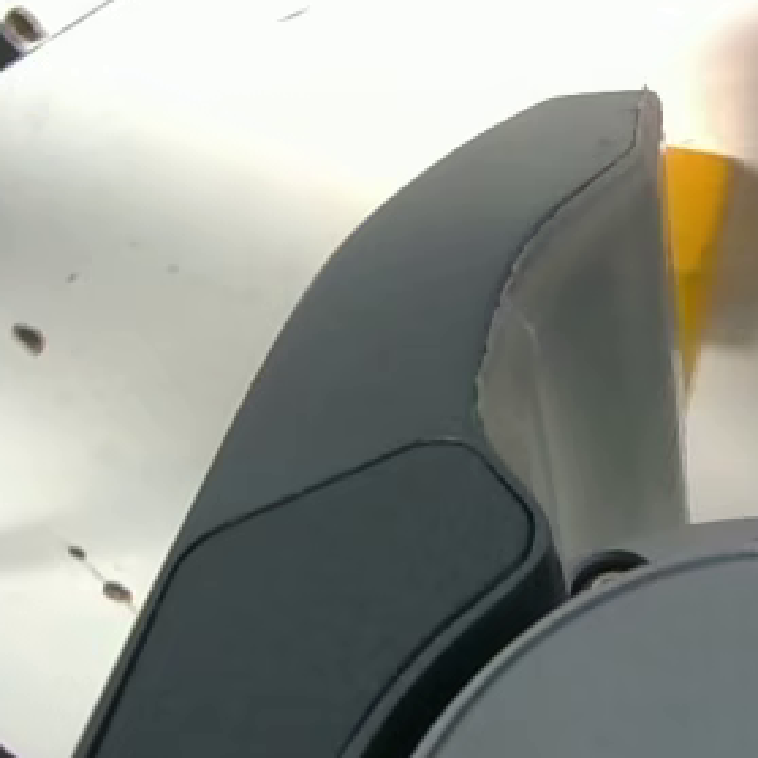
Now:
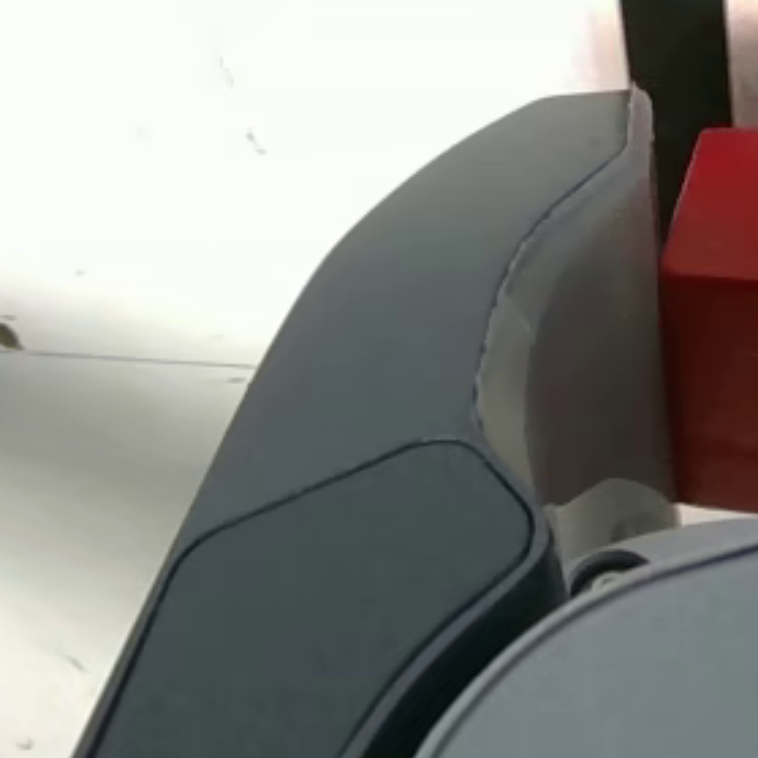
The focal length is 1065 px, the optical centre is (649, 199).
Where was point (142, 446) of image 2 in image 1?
[199, 119]
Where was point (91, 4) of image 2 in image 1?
out of view
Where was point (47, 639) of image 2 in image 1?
hidden
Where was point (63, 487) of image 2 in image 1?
[163, 227]
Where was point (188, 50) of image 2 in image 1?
out of view
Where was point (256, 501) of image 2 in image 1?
on the gripper
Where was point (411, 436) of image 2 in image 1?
on the gripper
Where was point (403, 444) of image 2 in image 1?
on the gripper
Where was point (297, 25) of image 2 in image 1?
out of view
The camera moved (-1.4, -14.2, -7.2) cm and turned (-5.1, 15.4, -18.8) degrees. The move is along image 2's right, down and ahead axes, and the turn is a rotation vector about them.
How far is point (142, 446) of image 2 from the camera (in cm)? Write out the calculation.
Match in image 1: (199, 119)
Lens distortion: small
Without the rotation = (199, 119) rotated by (5.1, -15.4, 18.8) degrees = (-119, -219)
Disparity in y = -219 - 446 = -665 px
Pixels from centre = -219 - 199 = -418 px
Depth = (focal length * move down - pixels from centre * move ahead) / disparity = (1065 * (-14.2) - (-418) * (-7.2)) / (-665) = (-15123 - 3009.6) / (-665) = -18132.6 / (-665) = 27.3 cm
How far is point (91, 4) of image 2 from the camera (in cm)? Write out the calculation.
Match in image 1: out of view, so can't triangulate
Estimated depth ≈ 19.8 cm
